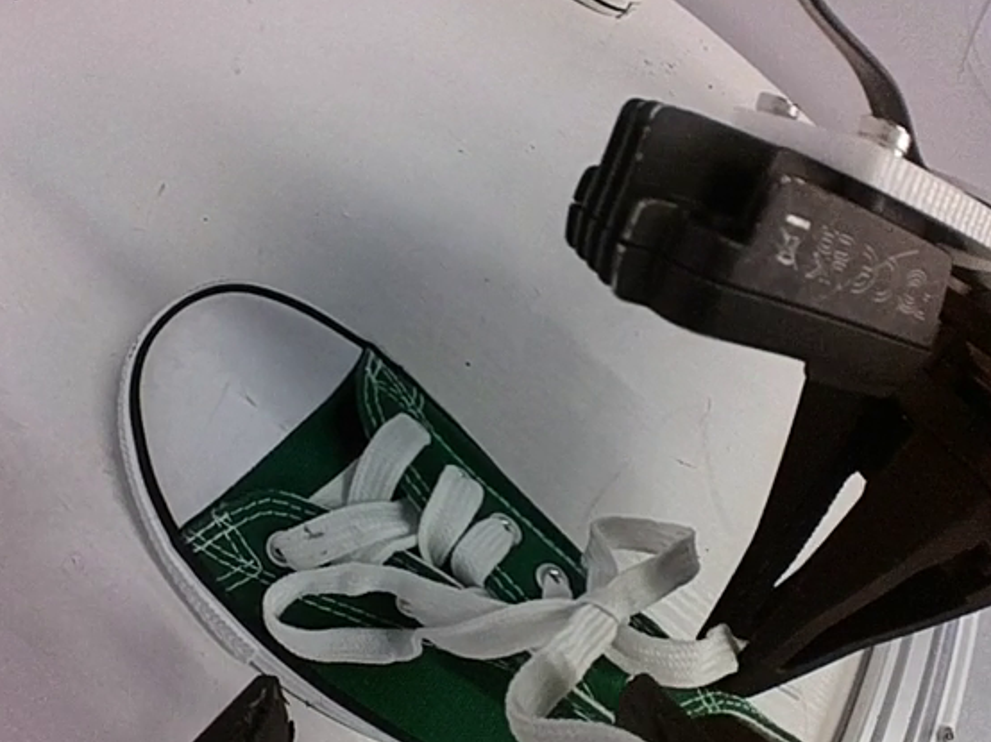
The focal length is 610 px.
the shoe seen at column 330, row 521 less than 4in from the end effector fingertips Yes.
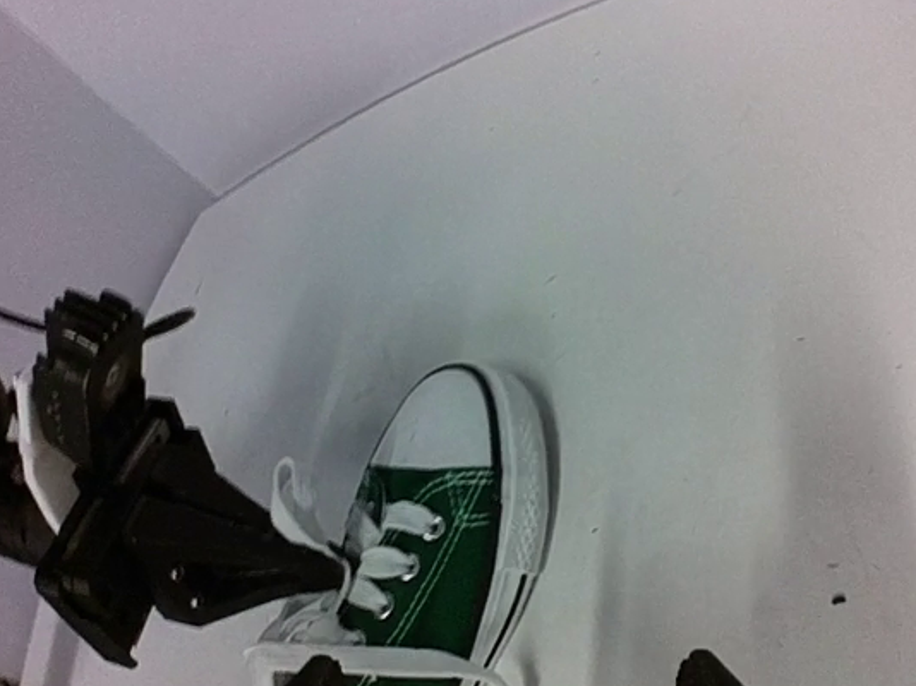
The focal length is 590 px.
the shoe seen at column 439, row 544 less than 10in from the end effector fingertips Yes.
